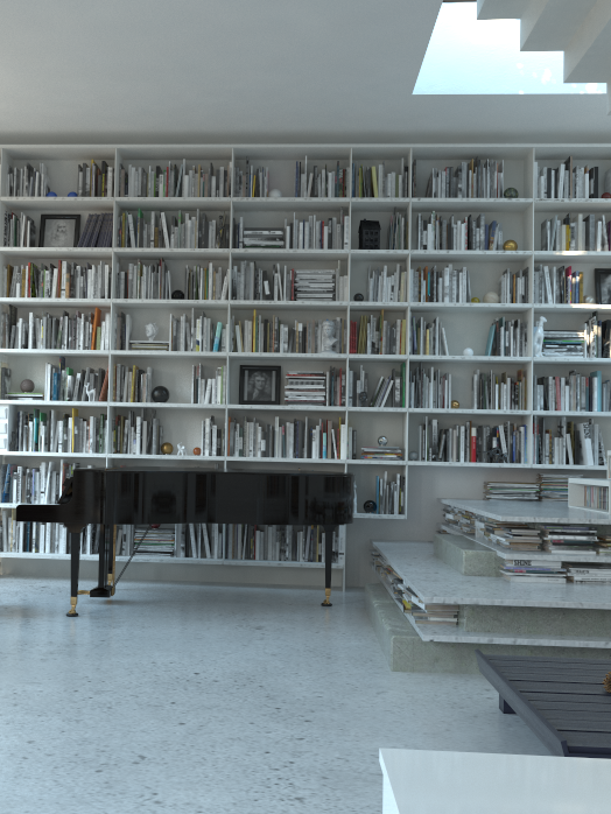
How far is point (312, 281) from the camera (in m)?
7.460
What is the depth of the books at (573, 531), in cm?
521.5
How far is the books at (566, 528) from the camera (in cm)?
523.6
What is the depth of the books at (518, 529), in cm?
533.4
